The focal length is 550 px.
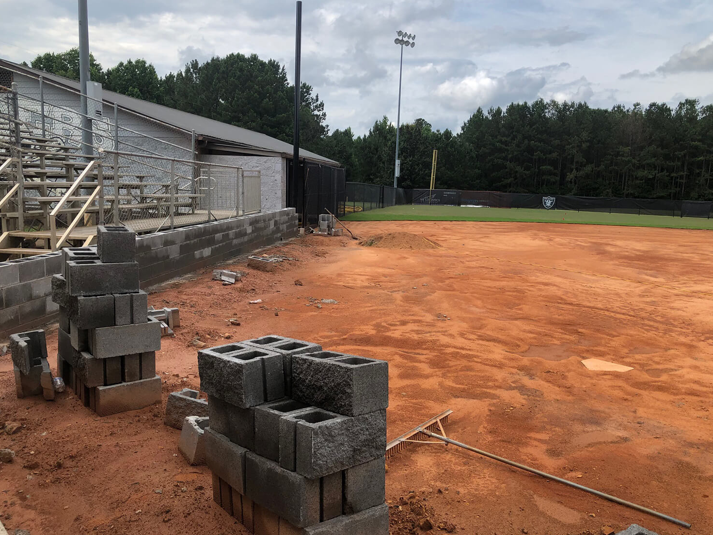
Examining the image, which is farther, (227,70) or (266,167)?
(227,70)

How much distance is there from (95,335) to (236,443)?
93.6 inches

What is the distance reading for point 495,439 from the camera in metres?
5.36

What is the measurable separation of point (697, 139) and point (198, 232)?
70.6m

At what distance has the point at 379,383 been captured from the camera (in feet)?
11.1

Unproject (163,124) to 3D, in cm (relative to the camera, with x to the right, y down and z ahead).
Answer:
(-744, -551, 2129)

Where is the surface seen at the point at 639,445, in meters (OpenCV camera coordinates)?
(2.74, 1.73, 5.36)

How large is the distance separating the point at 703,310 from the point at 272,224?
13419 mm

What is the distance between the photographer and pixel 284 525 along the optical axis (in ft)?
10.9

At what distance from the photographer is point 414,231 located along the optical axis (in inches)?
1144

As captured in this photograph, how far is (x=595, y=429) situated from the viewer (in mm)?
5686

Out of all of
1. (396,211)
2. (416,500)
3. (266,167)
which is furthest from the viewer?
(396,211)

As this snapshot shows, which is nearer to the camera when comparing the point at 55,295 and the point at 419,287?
the point at 55,295

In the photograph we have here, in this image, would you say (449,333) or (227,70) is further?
(227,70)

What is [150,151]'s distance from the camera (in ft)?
73.0

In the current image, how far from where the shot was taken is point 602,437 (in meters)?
5.50

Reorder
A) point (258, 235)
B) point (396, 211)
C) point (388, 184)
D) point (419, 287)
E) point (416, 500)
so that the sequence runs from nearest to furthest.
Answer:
point (416, 500)
point (419, 287)
point (258, 235)
point (396, 211)
point (388, 184)

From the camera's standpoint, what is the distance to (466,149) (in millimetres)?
73121

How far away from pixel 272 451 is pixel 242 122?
62.1 metres

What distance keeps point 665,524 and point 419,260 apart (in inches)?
533

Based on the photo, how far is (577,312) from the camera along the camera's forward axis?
1108cm

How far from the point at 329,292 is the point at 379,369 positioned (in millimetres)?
8773

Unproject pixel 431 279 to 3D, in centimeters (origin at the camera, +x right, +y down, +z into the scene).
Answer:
(193, 30, 1425)
